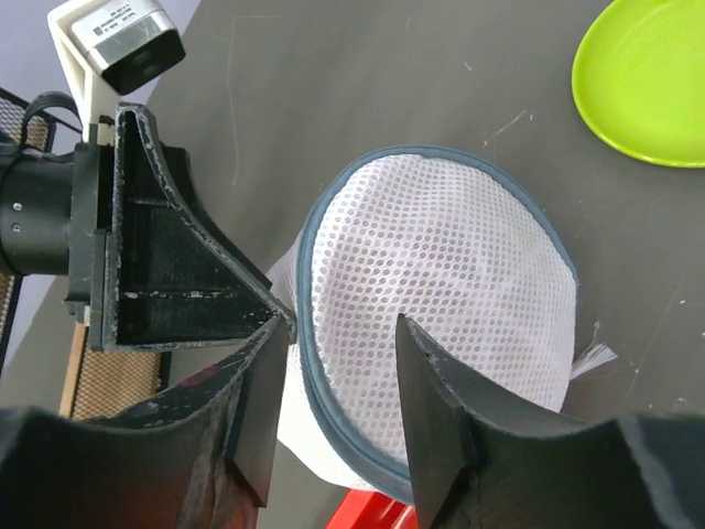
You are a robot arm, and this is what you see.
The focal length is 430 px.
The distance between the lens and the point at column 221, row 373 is 4 inches.
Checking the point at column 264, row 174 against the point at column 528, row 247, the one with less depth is the point at column 528, row 247.
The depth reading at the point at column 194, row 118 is 21 inches.
